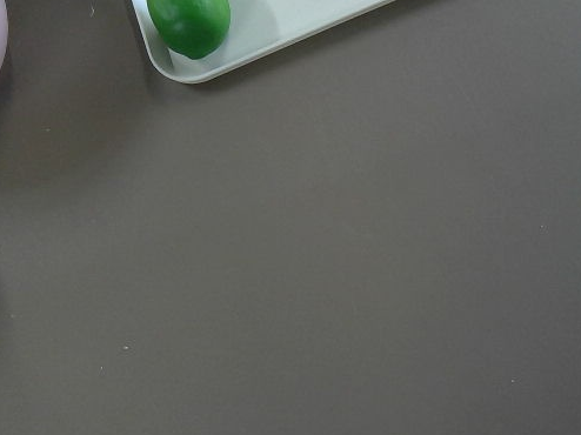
Prompt: how far away is the surface at (77, 144) from the camera in this shot
Give it in inches.
Response: About 16 in.

Prompt: Give me the range from the camera to the surface at (373, 266). Give it in inches.
Response: The surface at (373, 266) sits about 14 in away.

Prompt: Tell me the distance from the camera to the surface at (158, 45). Give it in inches.
Response: 16 in from the camera.

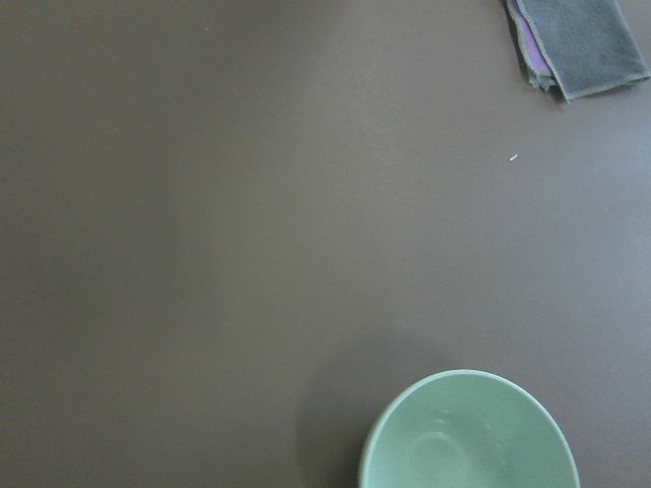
Prompt: how far away is the surface at (235, 468) from the camera in this shot
Give it in inches.
Response: About 12 in.

Prompt: Give me the range from the camera to the surface at (374, 343). Give it in inches.
Response: The surface at (374, 343) sits about 13 in away.

Prompt: Tell me the distance from the camera to the surface at (68, 190). Give it in inches.
Response: 13 in from the camera.

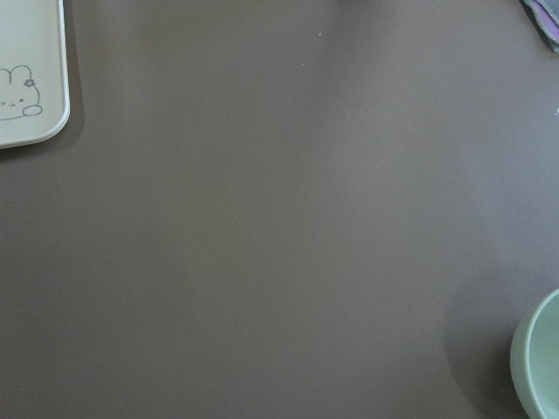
Prompt: how far away is the surface at (420, 57) from the camera in this shot
Give it in inches.
Response: About 17 in.

Prompt: Give me the range from the camera to the surface at (389, 313). Give it in inches.
Response: The surface at (389, 313) sits about 14 in away.

Prompt: Tell me the distance from the camera to the surface at (149, 277). Give it in inches.
Response: 14 in from the camera.

